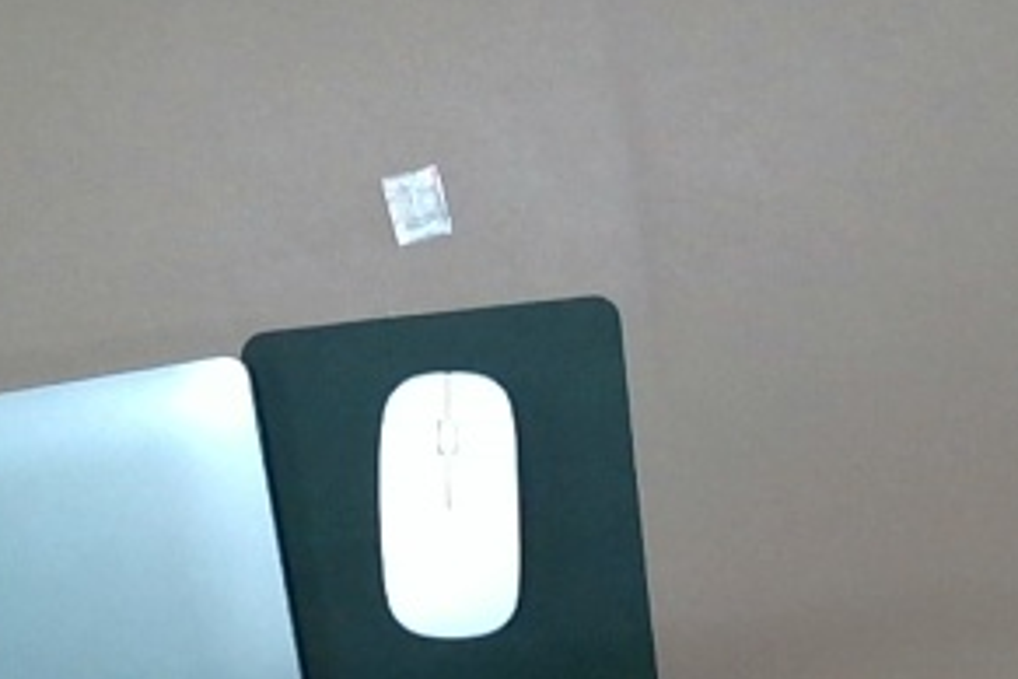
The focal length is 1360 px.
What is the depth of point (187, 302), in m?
0.58
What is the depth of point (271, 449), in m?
0.58
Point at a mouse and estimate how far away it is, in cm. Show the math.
Pixel: (449, 477)
Endpoints: (449, 372), (449, 638)
Size in the image = 638 - 372 = 266 px
Actual size: about 11.4 cm
Depth = focal length * actual size / size in the image = 1360 * 11.4 / 266 = 58.3 cm
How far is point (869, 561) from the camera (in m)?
0.59
